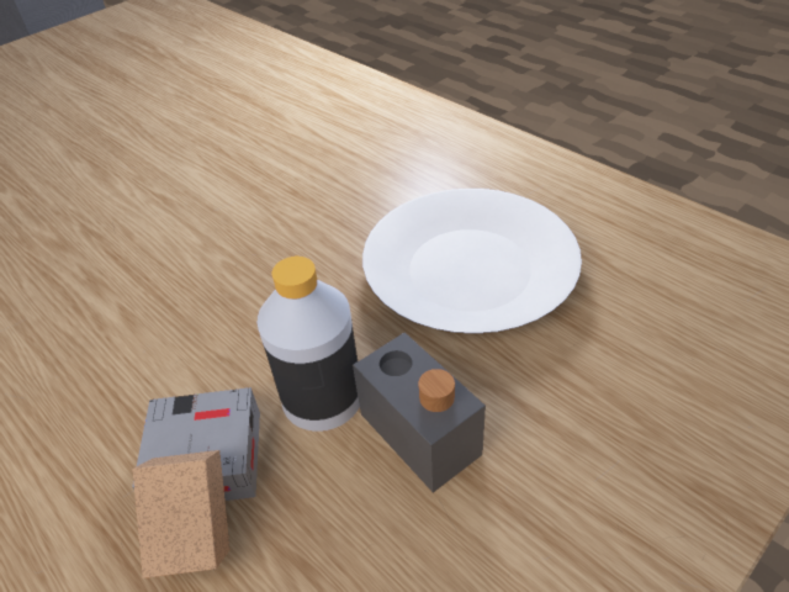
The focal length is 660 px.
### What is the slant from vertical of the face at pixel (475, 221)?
68 degrees.

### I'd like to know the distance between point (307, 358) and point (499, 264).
26.1 centimetres.

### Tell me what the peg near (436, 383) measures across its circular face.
2.5 centimetres.

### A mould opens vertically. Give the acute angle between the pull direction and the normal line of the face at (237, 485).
90 degrees.

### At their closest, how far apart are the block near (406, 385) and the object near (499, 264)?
4.6 centimetres.

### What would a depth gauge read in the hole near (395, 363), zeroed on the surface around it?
0.9 centimetres.

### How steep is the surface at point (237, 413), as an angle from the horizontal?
0 degrees.

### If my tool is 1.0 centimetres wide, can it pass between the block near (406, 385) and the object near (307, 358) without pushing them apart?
No.

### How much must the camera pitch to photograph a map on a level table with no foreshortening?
45 degrees.

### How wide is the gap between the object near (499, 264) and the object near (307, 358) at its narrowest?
6.2 centimetres.

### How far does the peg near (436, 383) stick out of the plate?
1.7 centimetres.

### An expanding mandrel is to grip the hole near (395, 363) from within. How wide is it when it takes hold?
2.5 centimetres.

